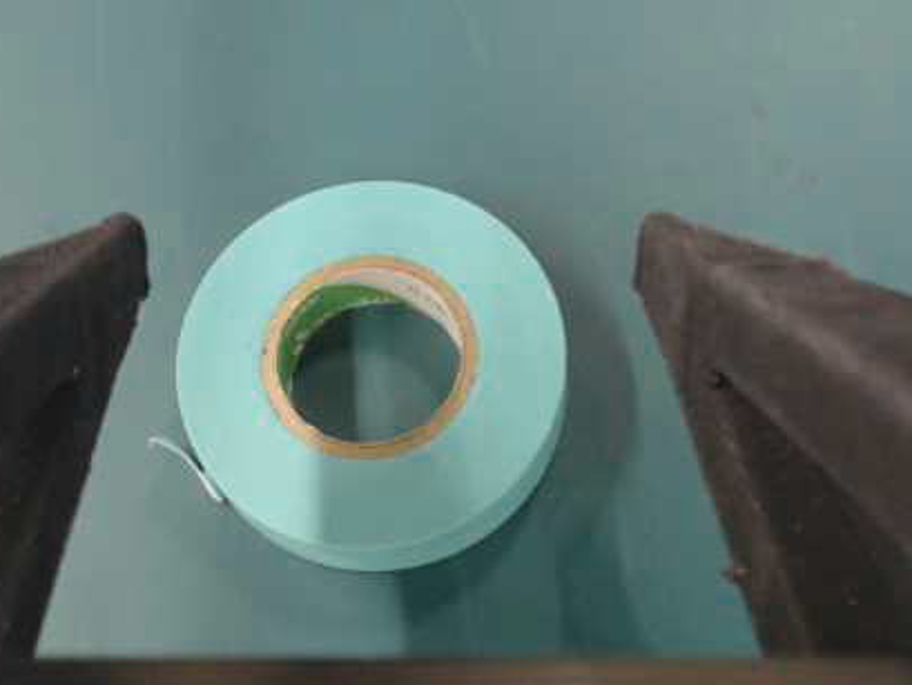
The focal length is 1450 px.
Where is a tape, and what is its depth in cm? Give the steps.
Location: (400, 500)
Edge pixels: (177, 375), (565, 375)
Size in the image = 565 - 177 = 388 px
True size: about 5.2 cm
Depth = focal length * true size / size in the image = 1450 * 5.2 / 388 = 19.4 cm
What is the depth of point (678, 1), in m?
0.232
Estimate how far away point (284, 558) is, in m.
0.197
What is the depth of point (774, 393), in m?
0.116
